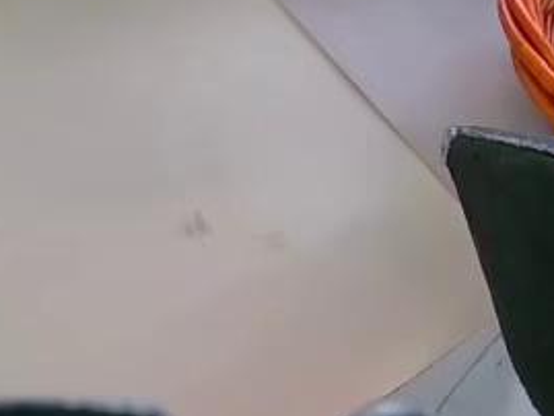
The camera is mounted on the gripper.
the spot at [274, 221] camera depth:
32.6cm.
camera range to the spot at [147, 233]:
30.7cm.
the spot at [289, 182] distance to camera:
34.0cm.
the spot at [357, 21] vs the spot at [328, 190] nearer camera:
The spot at [328, 190].
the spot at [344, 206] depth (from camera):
34.0cm.
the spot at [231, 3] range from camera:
40.2cm.
